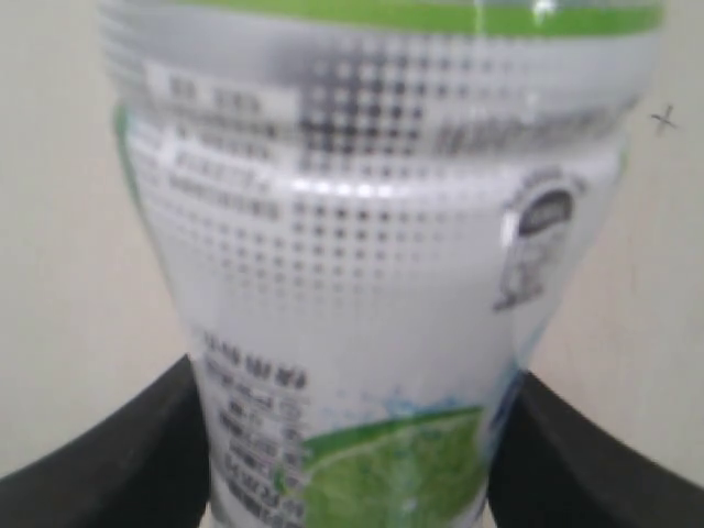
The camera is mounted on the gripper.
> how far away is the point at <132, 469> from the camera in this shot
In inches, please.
2.8 in.
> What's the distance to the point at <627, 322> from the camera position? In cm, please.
20.6 cm.
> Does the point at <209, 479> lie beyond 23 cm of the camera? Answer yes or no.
No.
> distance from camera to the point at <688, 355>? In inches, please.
8.0 in.
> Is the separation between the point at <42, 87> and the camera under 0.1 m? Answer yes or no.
No.
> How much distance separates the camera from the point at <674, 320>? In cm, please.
20.0 cm.
